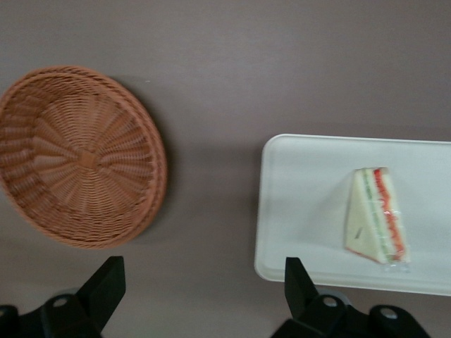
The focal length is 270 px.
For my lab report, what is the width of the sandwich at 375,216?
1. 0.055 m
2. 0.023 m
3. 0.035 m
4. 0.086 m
4
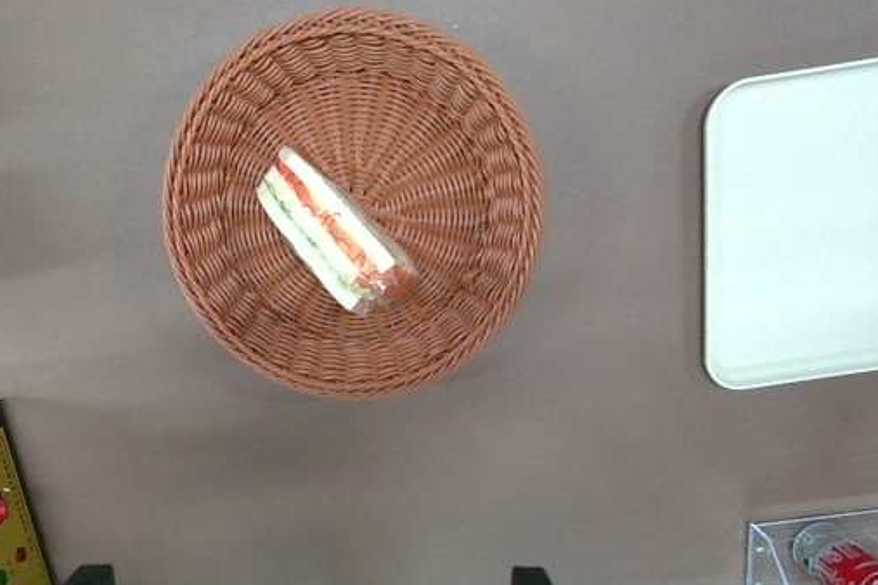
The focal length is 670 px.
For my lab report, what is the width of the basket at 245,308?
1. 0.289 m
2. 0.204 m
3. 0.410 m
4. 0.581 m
1
